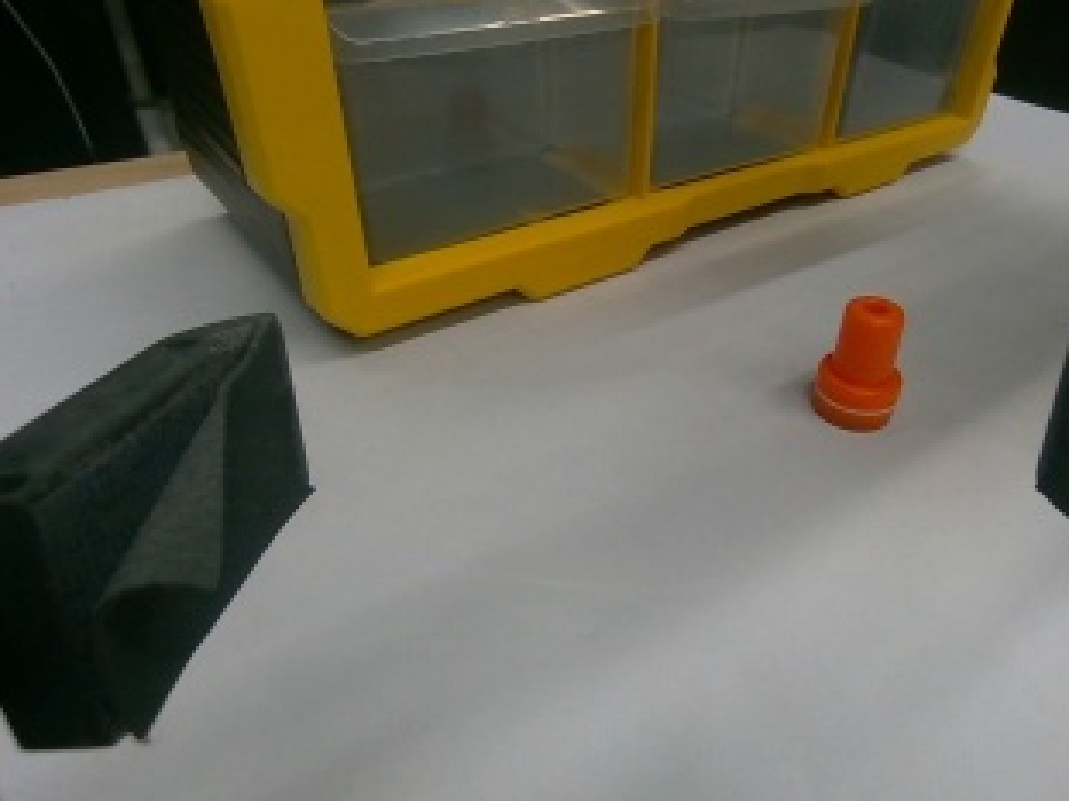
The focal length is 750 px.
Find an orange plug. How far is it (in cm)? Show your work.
Pixel: (857, 369)
Endpoints: (855, 431), (862, 297)
Apparent size = sqrt((862 - 855)^2 + (431 - 297)^2) = 134 px
Physical size: about 4.1 cm
Depth = focal length * physical size / apparent size = 750 * 4.1 / 134 = 22.9 cm
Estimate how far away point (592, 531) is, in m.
0.193
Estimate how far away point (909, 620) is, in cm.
17.6
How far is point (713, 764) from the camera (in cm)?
14.5
